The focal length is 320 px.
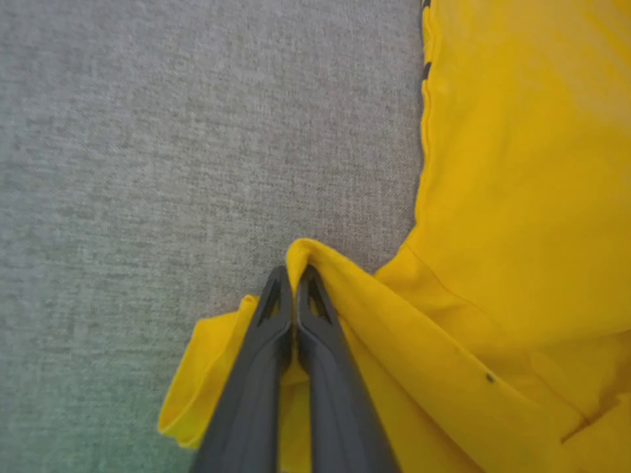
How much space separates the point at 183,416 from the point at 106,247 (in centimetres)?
5.0

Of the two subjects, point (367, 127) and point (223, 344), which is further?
point (367, 127)

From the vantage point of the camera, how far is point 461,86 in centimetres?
13.5

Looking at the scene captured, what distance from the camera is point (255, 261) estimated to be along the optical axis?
99 mm

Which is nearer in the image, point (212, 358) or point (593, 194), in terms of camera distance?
point (212, 358)

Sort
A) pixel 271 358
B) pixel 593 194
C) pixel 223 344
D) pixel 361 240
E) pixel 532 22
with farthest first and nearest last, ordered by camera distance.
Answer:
pixel 532 22, pixel 593 194, pixel 361 240, pixel 223 344, pixel 271 358

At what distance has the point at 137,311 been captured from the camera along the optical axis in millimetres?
88

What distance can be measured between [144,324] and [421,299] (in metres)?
0.08

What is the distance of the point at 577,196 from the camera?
13.6 cm

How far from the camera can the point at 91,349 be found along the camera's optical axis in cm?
8.4

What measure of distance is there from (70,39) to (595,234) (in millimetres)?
206

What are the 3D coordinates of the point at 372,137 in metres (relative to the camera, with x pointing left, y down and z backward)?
(-0.021, -0.037, -0.121)

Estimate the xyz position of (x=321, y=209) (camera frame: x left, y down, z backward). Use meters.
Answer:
(-0.002, -0.009, -0.109)

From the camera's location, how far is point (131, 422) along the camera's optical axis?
0.277 ft

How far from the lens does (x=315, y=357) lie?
7.1 cm

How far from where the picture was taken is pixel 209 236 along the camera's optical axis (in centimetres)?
9.7

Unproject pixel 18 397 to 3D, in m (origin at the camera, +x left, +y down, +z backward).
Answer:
(0.075, 0.041, -0.078)

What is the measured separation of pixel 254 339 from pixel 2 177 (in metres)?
0.08

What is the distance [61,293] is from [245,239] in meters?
0.05

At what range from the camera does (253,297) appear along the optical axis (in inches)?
3.77

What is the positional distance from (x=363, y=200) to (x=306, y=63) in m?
0.06

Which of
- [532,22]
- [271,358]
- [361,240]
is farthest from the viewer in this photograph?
[532,22]

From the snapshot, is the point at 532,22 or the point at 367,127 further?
the point at 532,22
